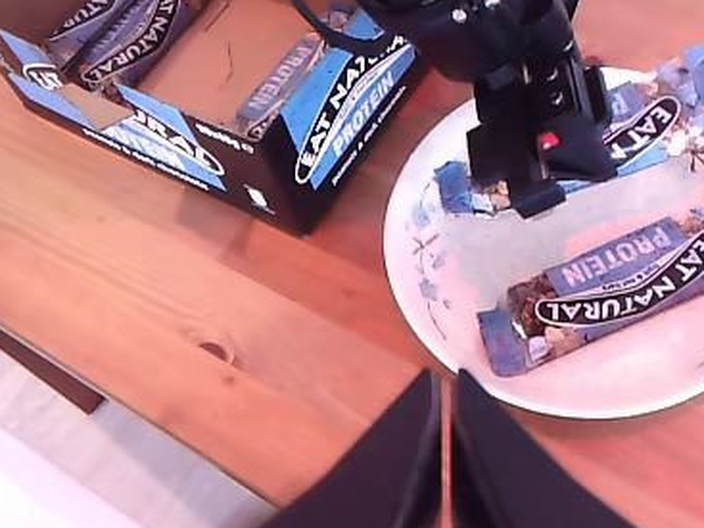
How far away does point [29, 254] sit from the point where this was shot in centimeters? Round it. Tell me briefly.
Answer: It's 51 cm away.
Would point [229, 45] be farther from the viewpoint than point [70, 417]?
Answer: no
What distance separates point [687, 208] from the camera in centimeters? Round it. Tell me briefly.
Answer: The camera is 42 cm from point [687, 208].
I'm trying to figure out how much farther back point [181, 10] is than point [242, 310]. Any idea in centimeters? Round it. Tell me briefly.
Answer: Looks like 11 cm.
